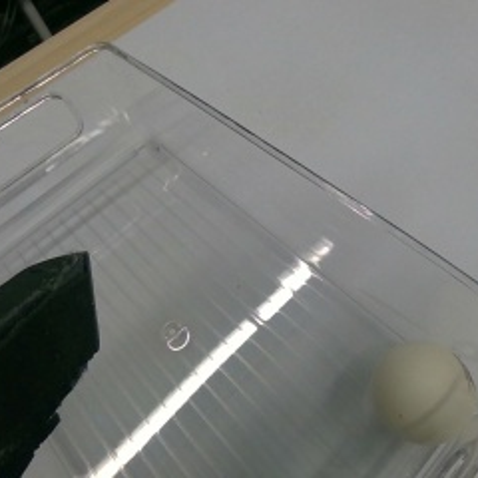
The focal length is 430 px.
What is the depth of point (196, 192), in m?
0.28
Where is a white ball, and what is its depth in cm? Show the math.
Location: (423, 387)
Edges: (373, 393), (475, 393)
Size in the image = 475 - 373 = 102 px
Physical size ≈ 3.7 cm
Distance from the camera = focal length * physical size / size in the image = 430 * 3.7 / 102 = 15.6 cm
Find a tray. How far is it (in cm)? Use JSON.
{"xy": [263, 285], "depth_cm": 23.6}
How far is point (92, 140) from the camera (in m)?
0.31
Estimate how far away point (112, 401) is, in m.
0.21
